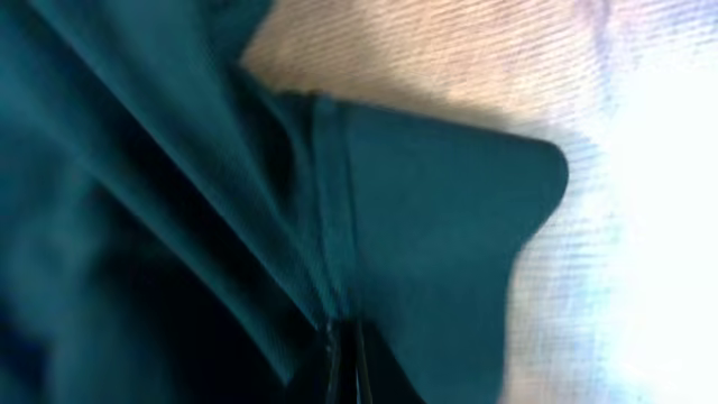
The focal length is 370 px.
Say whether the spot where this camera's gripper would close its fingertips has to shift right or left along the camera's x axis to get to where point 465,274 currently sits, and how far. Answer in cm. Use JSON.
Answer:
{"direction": "right", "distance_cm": 3.5}

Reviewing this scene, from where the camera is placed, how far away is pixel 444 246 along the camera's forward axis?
0.114 m

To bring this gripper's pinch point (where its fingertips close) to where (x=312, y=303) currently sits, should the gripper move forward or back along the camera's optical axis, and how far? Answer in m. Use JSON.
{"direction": "forward", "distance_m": 0.024}

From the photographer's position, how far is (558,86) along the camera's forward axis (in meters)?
0.103

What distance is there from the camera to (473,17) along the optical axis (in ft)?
0.342

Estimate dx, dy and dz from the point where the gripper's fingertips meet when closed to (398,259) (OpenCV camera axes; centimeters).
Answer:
(1.4, -1.6, 2.1)

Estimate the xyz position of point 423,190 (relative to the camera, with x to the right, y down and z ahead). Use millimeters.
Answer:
(21, -3, 113)

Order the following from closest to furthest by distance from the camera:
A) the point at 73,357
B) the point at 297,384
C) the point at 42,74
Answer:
1. the point at 297,384
2. the point at 42,74
3. the point at 73,357

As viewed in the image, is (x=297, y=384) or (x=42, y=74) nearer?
(x=297, y=384)

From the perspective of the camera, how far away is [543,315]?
0.379 feet

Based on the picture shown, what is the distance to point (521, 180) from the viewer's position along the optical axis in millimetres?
107

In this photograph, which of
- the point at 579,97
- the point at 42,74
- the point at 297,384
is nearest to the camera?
the point at 297,384

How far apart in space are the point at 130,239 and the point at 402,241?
10.8cm

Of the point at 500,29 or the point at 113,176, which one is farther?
the point at 113,176

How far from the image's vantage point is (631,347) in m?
0.111

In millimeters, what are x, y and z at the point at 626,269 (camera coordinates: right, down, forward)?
(81, 21, 108)

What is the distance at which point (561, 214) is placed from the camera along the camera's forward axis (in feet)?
0.358

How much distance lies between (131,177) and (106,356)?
3.17 inches

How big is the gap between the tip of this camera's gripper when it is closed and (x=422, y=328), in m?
0.032

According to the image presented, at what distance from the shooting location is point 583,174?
4.15 inches

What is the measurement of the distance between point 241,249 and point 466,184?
81 millimetres

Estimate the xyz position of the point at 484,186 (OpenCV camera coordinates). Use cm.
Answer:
(3.9, -0.4, 11.0)

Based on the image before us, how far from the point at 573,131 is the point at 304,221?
0.085m

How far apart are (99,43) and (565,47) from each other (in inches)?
5.91

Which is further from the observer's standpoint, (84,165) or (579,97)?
(84,165)

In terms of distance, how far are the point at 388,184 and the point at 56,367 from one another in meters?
0.174

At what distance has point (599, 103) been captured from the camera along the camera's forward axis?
0.101 metres
